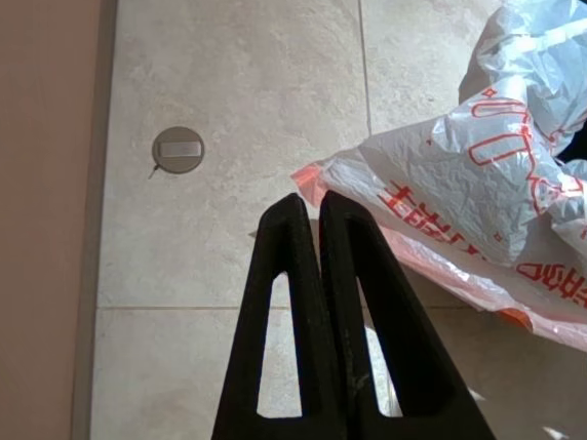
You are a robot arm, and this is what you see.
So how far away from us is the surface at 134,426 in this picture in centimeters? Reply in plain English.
Close to 62.8 cm.
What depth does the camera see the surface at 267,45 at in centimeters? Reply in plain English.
I'd estimate 84.0 cm.
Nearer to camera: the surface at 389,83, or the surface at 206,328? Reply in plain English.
The surface at 206,328, by the look of it.
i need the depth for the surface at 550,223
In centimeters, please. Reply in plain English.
Around 46.9 cm.
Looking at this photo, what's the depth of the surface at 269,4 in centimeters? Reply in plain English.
The surface at 269,4 sits about 86.8 cm away.
